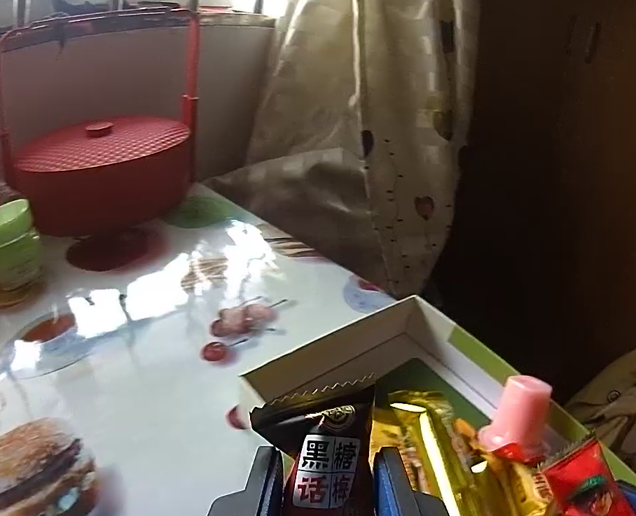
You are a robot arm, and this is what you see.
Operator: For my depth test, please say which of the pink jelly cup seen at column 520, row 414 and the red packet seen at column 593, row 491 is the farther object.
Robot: the pink jelly cup
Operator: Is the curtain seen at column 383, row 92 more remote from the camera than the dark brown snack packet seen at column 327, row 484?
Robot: yes
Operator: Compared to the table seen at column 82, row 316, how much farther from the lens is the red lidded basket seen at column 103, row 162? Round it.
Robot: approx. 0.08m
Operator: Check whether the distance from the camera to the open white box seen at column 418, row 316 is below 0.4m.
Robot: yes
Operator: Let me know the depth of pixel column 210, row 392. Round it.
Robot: approx. 0.25m
